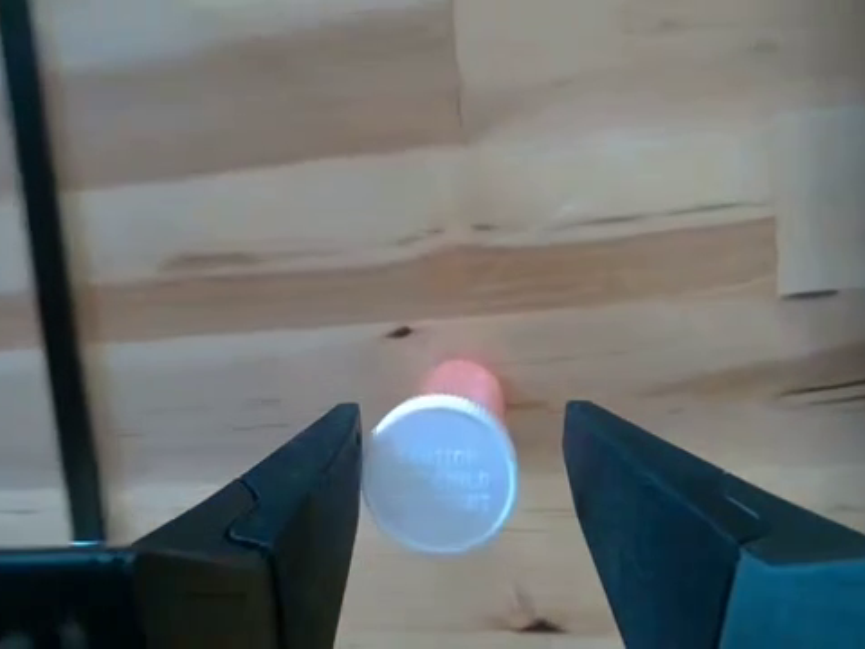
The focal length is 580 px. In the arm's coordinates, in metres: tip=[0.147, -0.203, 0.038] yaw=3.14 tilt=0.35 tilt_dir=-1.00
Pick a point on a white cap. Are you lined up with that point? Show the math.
White cap: pixel (438, 467)
Going straight down, the gripper lands at: (473, 426)
Offset right in the picture ≈ -0.005 m
Offset up in the picture ≈ -0.006 m
Picture right, in the arm's axes = (cos(yaw), sin(yaw)) = (cos(3.14), sin(3.14)) = (-1.000, 0.002)
Picture up, in the arm's axes = (-sin(yaw), cos(yaw)) = (-0.002, -1.000)
Move = offset right * picture right + offset up * picture up = -0.005 * (-1.000, 0.002) + (-0.006) * (-0.002, -1.000) = (0.005, 0.006) m
Goal = tip + move = (0.147, -0.203) + (0.005, 0.006) = (0.152, -0.197) m
Length of the move = sqrt(0.005^2 + 0.006^2) = 0.008 m
Lined up (within 0.02 m)? 0.008 < 0.02, so yes
